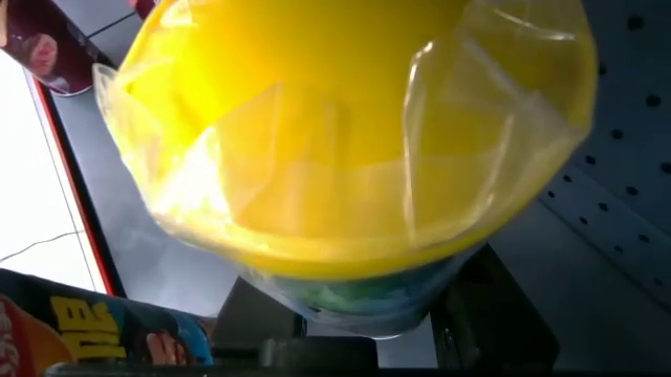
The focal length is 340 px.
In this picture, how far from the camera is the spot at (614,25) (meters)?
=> 0.142 m.
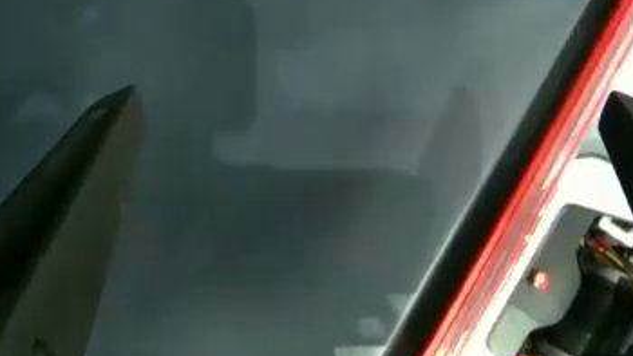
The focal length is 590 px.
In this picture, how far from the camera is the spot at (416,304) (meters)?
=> 0.186 m.
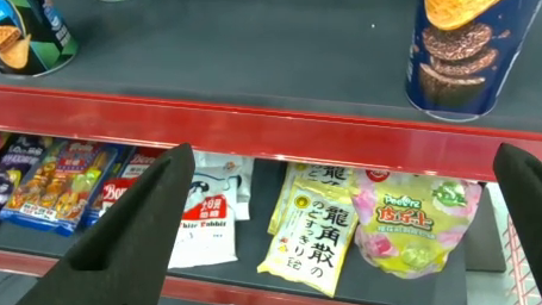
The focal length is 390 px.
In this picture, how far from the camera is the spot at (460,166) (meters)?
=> 0.258 m.
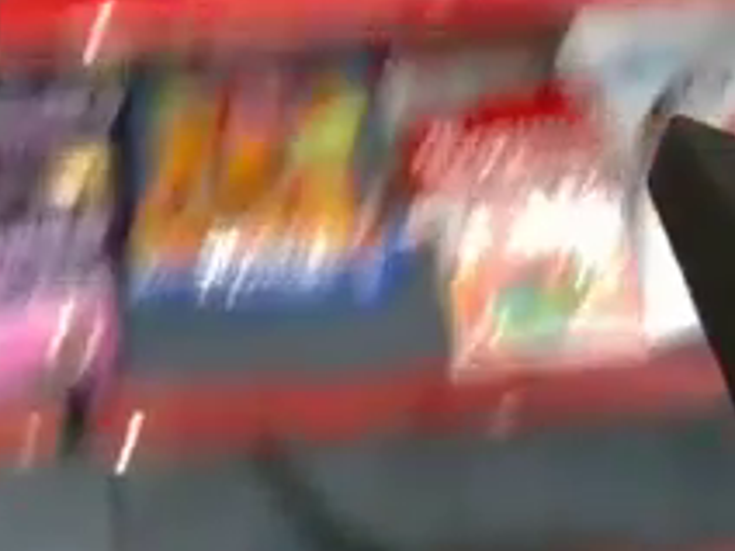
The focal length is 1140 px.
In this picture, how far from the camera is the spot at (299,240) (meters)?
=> 0.705 m.
